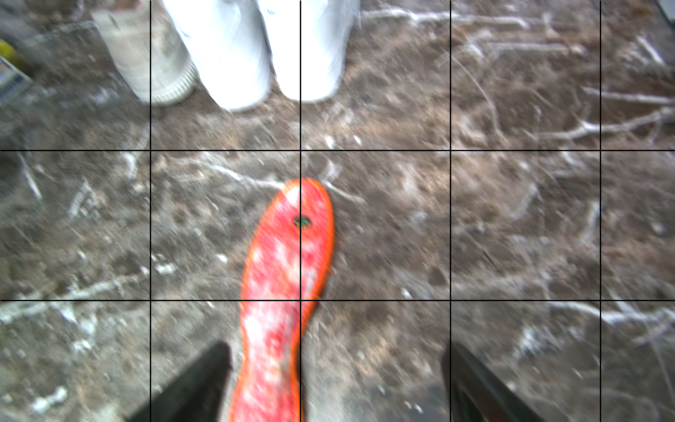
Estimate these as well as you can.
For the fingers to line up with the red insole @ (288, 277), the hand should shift 0.041m to the left.
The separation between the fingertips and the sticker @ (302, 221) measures 0.146m.
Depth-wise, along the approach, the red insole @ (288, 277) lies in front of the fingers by 0.098m.
